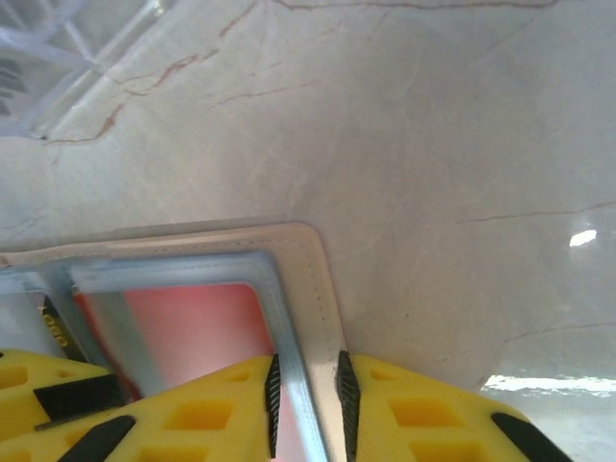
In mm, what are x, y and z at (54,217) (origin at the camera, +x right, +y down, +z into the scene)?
(-71, -4, 107)

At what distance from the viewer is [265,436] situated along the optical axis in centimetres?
7.9

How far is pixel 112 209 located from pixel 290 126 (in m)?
0.056

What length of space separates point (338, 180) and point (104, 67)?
0.185ft

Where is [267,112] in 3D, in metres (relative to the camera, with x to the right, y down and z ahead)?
(-0.007, -0.024, 0.074)

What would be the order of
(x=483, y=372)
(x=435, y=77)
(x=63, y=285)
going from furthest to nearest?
(x=63, y=285), (x=483, y=372), (x=435, y=77)

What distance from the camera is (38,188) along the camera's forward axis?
10.4 cm

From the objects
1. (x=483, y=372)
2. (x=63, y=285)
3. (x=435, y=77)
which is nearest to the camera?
(x=435, y=77)

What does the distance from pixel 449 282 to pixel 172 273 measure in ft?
0.222

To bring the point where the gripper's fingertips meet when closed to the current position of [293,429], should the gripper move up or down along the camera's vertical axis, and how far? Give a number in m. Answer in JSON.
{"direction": "down", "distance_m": 0.022}

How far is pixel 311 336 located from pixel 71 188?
0.074 m

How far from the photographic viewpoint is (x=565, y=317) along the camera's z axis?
0.074 metres

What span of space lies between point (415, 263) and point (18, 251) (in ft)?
0.400

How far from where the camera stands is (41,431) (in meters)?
0.090

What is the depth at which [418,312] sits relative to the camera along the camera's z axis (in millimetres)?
84

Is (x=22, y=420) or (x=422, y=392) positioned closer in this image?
(x=422, y=392)

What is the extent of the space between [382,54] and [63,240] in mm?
102

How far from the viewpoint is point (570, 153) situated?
6.1cm

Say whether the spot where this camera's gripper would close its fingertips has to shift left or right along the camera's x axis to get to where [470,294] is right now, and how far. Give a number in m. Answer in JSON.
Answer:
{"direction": "right", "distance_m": 0.033}

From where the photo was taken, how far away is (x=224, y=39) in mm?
71

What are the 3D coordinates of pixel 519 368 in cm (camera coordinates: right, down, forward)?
(4.7, 3.0, 8.2)

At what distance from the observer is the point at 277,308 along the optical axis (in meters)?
0.093

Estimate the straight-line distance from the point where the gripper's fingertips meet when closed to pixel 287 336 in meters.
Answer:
0.011

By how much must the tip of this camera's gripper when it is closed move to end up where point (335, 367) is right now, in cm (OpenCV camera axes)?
(0.7, 0.0, 0.5)

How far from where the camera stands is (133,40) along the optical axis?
7.6cm

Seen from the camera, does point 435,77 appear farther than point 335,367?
No

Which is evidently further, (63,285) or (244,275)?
(63,285)
